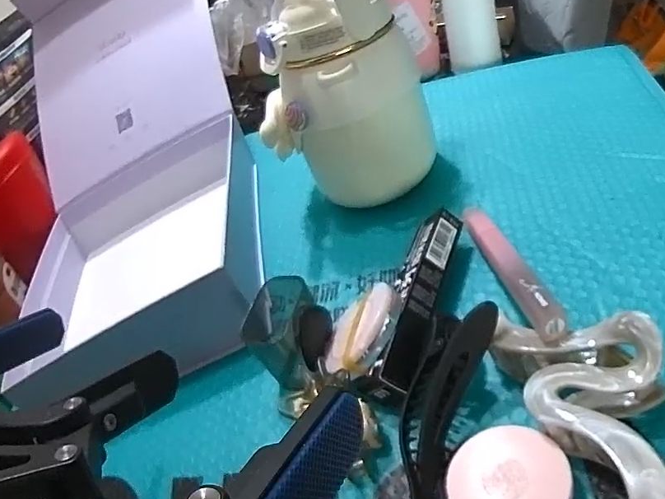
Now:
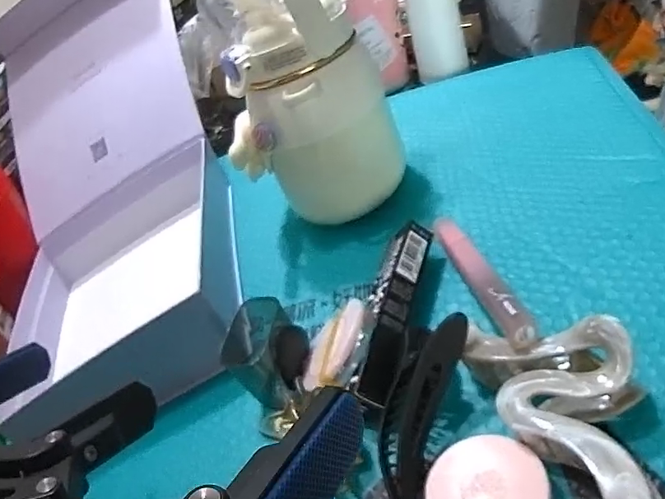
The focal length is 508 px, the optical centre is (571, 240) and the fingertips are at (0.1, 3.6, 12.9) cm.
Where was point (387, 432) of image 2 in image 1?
[409, 418]
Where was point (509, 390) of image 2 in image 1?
[537, 382]
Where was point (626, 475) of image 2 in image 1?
[652, 471]
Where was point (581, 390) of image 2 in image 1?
[609, 385]
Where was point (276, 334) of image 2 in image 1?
[299, 314]
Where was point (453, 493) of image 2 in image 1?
[473, 482]
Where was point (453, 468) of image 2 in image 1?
[475, 458]
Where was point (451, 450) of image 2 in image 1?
[473, 439]
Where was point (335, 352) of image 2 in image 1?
[359, 335]
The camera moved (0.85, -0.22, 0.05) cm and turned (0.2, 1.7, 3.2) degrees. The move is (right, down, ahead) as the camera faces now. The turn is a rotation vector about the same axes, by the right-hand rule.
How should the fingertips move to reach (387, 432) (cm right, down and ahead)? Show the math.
In image 1: (409, 418)
Lens distortion: too large to triangulate
Depth ≈ 20.3 cm
Right of the camera ≈ -8.1 cm
Down from the camera ≈ 8.5 cm
Offset = (right, down, depth) − fingertips = (-8.1, 8.5, 20.3) − (0.1, 3.6, 12.9) = (-8.2, 4.9, 7.4) cm
Between the fingers? no
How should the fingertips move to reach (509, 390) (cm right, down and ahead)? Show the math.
In image 1: (537, 382)
Lens distortion: too large to triangulate
Depth ≈ 19.6 cm
Right of the camera ≈ -2.5 cm
Down from the camera ≈ 6.0 cm
Offset = (right, down, depth) − fingertips = (-2.5, 6.0, 19.6) − (0.1, 3.6, 12.9) = (-2.6, 2.4, 6.7) cm
Between the fingers? no
